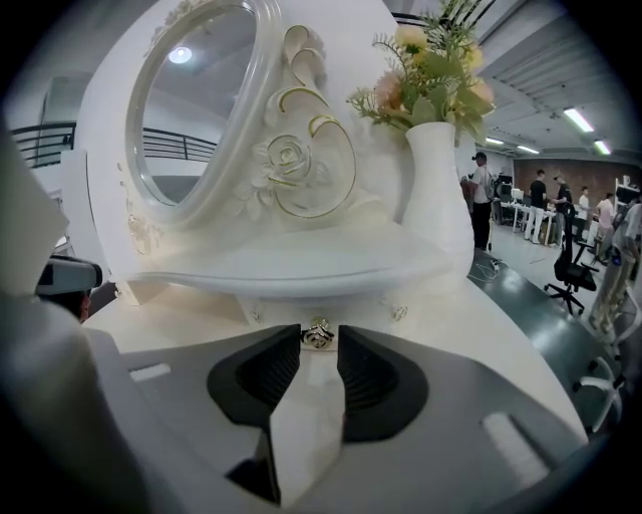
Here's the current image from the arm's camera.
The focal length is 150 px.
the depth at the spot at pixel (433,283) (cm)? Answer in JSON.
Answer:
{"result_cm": 17.3}
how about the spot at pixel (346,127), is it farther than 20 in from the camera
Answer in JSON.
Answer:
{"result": false}
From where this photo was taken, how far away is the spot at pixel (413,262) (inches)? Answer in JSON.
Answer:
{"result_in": 3.7}
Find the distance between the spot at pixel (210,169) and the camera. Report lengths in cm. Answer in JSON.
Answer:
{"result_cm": 20.2}
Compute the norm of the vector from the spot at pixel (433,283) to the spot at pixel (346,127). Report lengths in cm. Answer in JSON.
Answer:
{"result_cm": 24.6}
